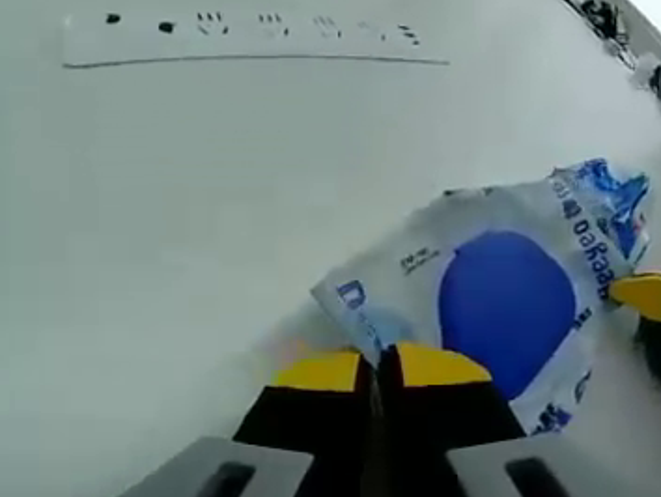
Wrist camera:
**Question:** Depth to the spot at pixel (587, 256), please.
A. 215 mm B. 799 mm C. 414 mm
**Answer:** A

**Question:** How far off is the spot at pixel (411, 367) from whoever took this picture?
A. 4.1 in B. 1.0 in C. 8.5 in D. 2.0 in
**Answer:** A

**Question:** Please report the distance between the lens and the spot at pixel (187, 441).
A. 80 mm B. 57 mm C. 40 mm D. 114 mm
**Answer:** D

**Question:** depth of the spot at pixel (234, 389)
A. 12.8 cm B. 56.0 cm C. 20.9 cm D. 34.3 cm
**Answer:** A

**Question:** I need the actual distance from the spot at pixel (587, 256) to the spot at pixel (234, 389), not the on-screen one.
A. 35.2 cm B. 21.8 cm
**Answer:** B

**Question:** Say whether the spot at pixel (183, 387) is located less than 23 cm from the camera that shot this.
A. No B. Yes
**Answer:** B

